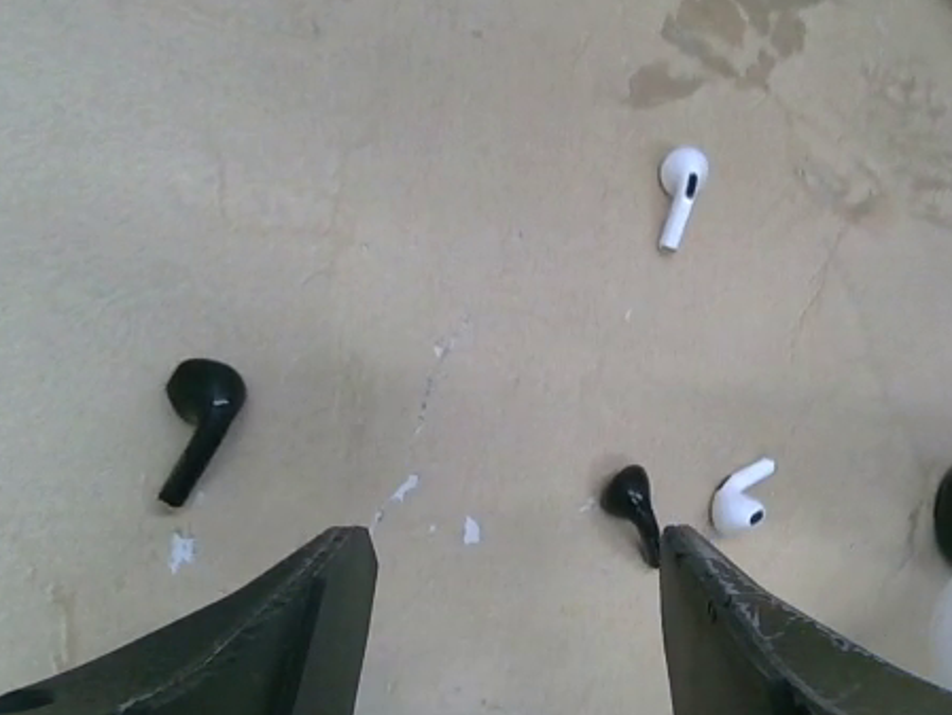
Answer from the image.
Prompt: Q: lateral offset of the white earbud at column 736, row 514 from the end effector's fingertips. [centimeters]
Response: About 6.4 centimeters to the right, I think.

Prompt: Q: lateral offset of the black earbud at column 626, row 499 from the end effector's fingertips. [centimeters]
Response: About 2.9 centimeters to the right, I think.

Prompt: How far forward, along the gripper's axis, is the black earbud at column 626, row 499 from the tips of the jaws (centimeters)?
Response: The black earbud at column 626, row 499: 5.6 centimeters.

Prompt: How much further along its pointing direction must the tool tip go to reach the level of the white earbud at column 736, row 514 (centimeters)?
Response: Something like 6.4 centimeters.

